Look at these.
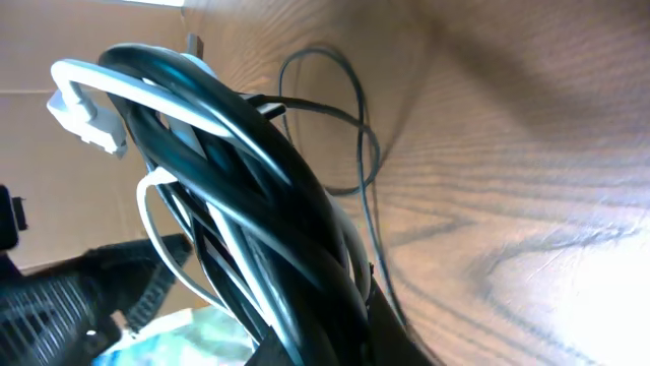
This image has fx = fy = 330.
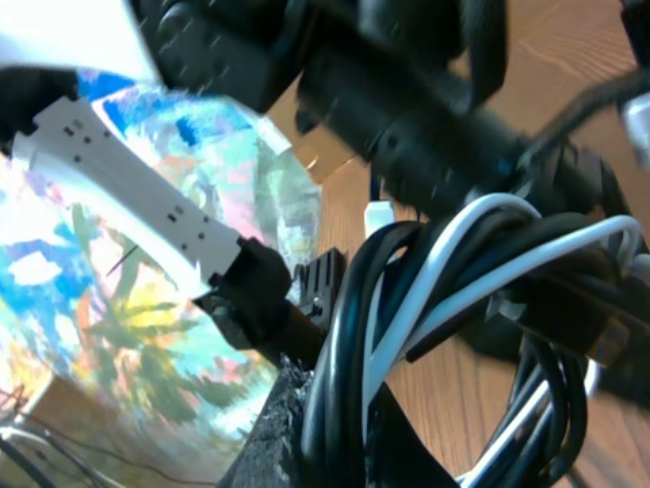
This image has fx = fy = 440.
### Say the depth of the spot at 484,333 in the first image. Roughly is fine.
about 9 inches

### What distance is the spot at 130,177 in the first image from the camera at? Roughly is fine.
about 32 inches

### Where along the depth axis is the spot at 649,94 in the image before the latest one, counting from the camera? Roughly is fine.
about 5 inches

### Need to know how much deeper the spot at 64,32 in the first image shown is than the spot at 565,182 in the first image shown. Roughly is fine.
about 23 inches

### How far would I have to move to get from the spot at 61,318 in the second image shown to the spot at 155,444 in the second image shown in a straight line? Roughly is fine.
about 23 inches

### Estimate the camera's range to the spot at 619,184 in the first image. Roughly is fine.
about 6 inches

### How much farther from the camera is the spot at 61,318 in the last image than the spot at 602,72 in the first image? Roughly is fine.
44 inches

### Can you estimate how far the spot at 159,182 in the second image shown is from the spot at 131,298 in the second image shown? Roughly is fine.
about 38 inches

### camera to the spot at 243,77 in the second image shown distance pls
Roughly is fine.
about 7 inches

